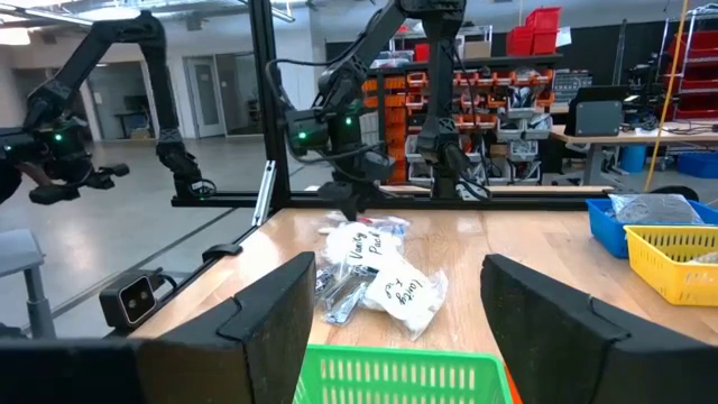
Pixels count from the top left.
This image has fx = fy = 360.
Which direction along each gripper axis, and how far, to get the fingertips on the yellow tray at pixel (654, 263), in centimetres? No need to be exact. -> Right: 33 cm; down: 15 cm; forward: 26 cm.
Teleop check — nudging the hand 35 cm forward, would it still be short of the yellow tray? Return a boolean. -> False
